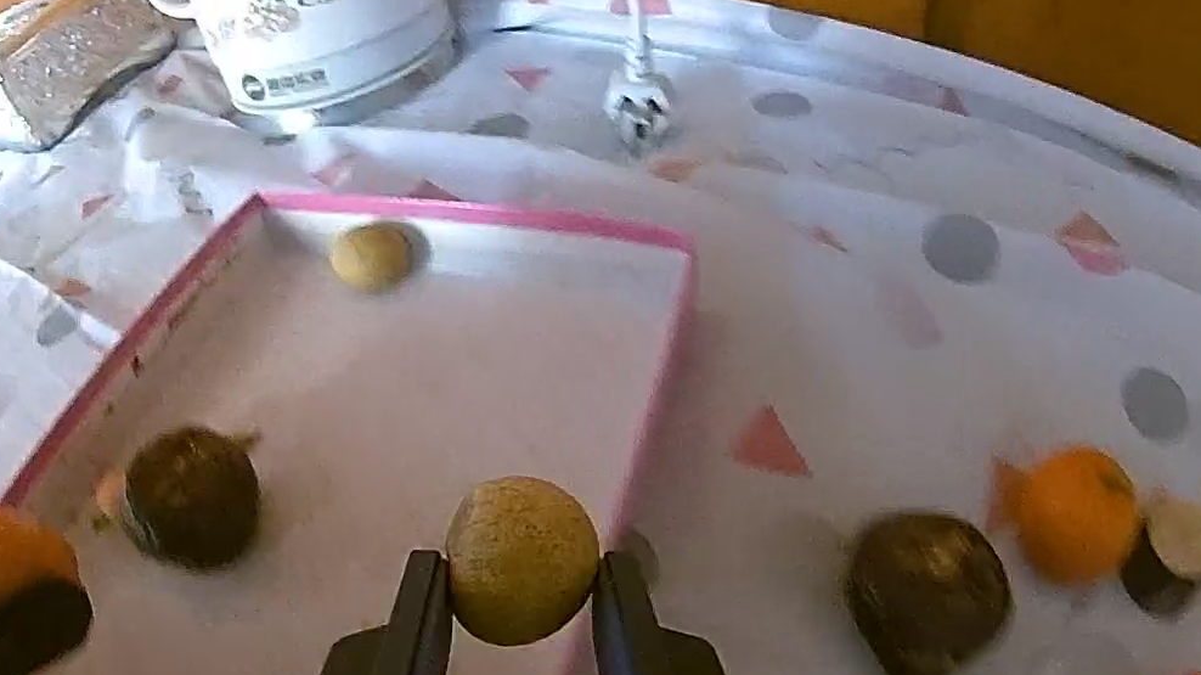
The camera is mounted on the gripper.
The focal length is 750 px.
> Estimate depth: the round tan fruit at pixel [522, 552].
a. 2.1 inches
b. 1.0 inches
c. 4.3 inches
c. 4.3 inches
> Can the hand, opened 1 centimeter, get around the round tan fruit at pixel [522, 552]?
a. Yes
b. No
b. No
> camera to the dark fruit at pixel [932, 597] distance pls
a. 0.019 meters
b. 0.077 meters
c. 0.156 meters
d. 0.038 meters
c. 0.156 meters
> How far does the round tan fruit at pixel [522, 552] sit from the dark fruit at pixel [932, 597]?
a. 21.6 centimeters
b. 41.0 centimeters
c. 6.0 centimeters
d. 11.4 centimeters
d. 11.4 centimeters
